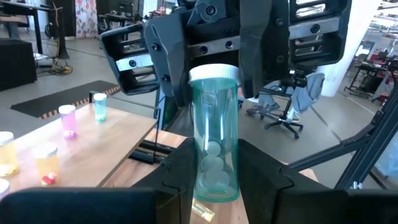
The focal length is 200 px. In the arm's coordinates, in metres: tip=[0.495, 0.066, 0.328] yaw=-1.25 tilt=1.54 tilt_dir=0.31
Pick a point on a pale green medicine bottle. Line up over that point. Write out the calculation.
Pale green medicine bottle: pixel (214, 134)
Spot straight below the gripper: (218, 148)
Gap right in the image ≈ -0.006 m
Gap up in the image ≈ -0.009 m (measured parallel to the ground, though from here the point appears above the landing spot)
Image right, in the arm's axes = (cos(yaw), sin(yaw)) = (cos(-1.25), sin(-1.25)) = (0.315, -0.949)
Image up, in the arm's axes = (-sin(yaw), cos(yaw)) = (0.949, 0.315)
Move = gap right · image right + gap up · image up = -0.006 · (0.315, -0.949) + (-0.009) · (0.949, 0.315) = (-0.010, 0.003) m
Target = tip + move = (0.495, 0.066) + (-0.010, 0.003) = (0.485, 0.069) m
Length of the move = √((-0.010)² + 0.003²) = 0.010 m
Lined up before the move (within 0.02 m)? 0.010 < 0.02, so yes
